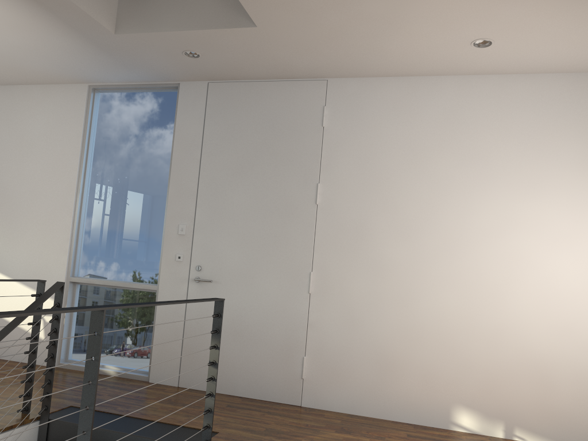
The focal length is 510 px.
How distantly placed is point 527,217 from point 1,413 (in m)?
3.14

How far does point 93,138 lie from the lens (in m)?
4.01

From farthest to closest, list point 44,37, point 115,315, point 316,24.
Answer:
point 115,315 > point 44,37 > point 316,24

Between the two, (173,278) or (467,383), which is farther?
(173,278)

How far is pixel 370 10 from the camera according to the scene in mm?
2550

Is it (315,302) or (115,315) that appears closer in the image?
(315,302)

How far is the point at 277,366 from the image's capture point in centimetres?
337

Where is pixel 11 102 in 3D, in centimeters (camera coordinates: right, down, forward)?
(-231, -108, 417)

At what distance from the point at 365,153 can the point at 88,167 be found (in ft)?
7.16

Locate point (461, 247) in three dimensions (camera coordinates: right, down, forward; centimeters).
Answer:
(104, 8, 314)

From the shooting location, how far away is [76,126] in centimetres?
398

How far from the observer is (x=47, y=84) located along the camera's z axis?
161 inches

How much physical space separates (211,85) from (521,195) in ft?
7.33

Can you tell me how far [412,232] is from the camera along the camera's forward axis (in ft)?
10.6

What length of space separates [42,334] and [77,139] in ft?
4.99

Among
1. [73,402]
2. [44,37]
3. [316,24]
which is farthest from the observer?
[44,37]

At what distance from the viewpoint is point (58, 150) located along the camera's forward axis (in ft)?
13.1

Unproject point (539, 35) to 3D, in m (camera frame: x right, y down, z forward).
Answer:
(1.28, -1.04, 2.65)

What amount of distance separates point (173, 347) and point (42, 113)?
2.17 meters

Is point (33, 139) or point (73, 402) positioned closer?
point (73, 402)

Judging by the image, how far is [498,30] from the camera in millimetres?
2642

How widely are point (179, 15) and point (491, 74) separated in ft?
6.35

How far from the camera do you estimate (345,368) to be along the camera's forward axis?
326cm
